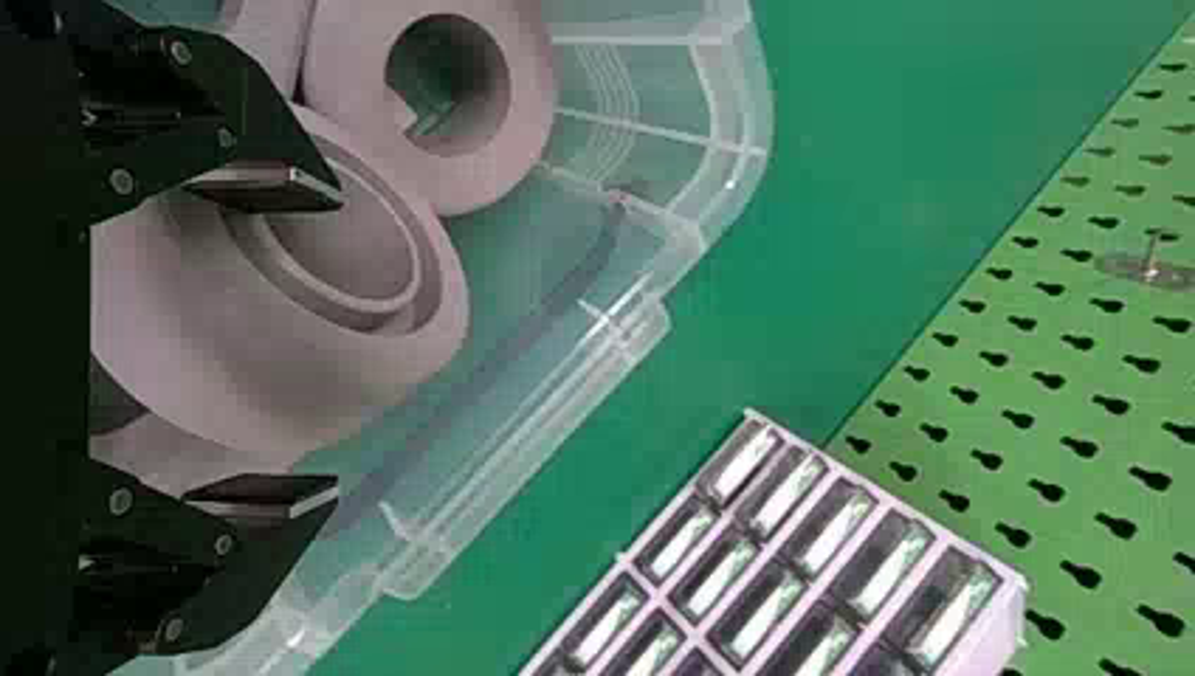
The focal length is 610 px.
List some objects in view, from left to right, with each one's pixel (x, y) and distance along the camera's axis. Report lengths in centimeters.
clear plastic bin: [660, 136], 23.2 cm
green perforated pegboard: [1044, 415], 54.7 cm

